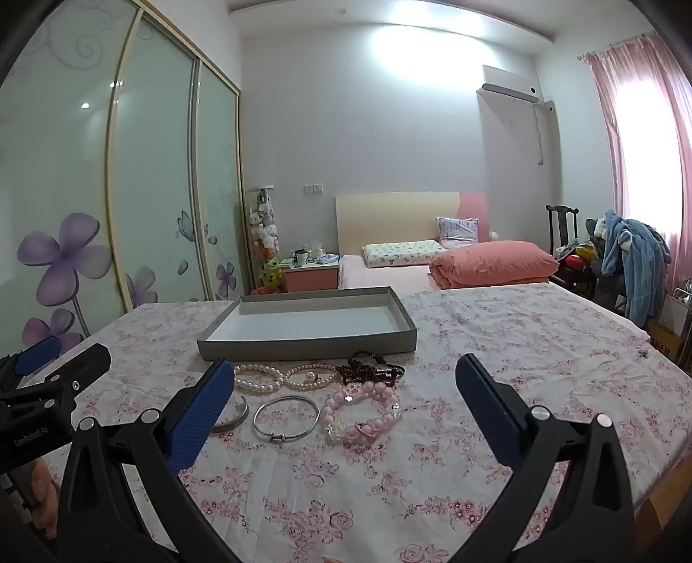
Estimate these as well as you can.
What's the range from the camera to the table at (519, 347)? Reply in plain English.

The distance between the lens and the table at (519, 347) is 0.33 m.

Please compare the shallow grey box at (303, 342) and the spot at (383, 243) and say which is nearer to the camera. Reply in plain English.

From the camera's viewpoint, the closer of the shallow grey box at (303, 342) and the spot at (383, 243) is the shallow grey box at (303, 342).

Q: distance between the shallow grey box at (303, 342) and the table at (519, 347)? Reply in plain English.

Taking depth into account, the shallow grey box at (303, 342) and the table at (519, 347) are 0.32 m apart.

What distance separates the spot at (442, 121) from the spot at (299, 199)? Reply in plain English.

The spot at (442, 121) and the spot at (299, 199) are 1.63 m apart.

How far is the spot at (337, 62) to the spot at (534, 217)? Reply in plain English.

The 3D distance between the spot at (337, 62) and the spot at (534, 217) comes to 2.68 m.

